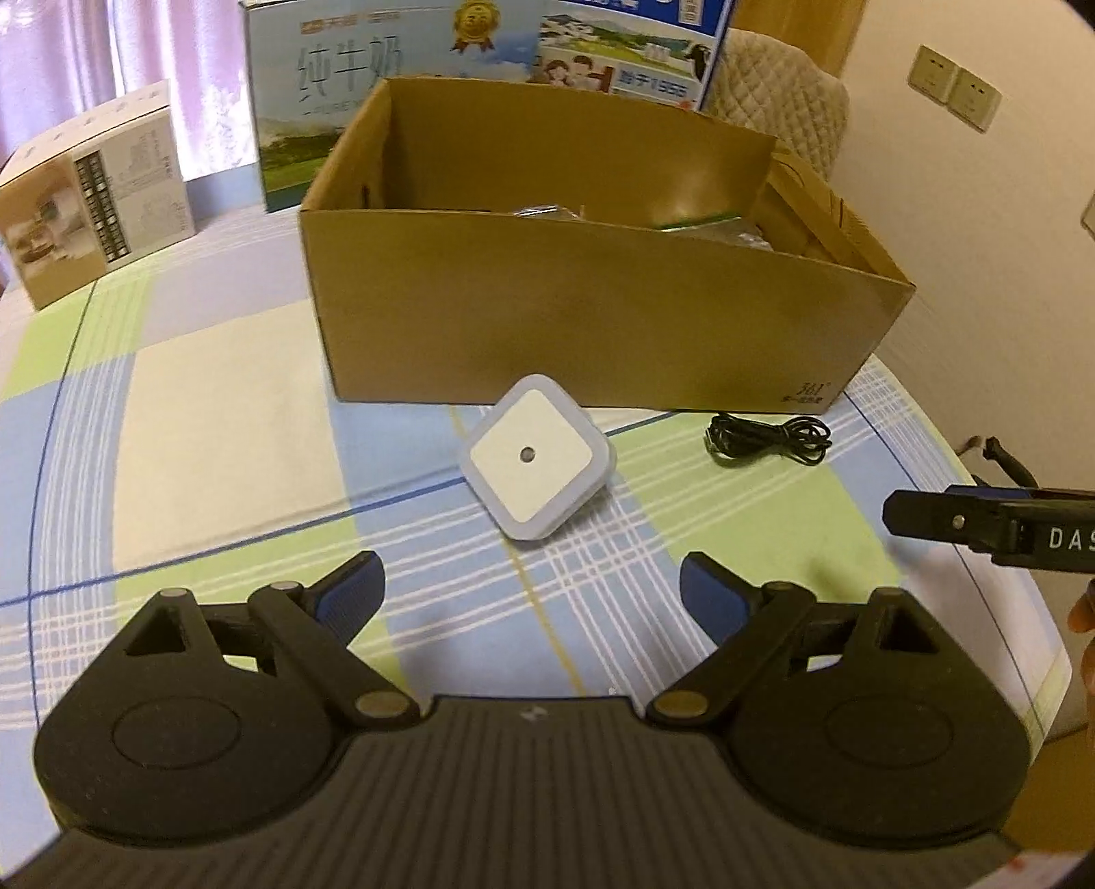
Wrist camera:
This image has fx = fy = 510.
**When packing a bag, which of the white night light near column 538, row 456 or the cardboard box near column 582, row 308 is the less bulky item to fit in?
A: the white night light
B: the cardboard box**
A

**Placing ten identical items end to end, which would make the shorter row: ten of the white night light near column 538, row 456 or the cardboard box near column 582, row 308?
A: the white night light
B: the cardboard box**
A

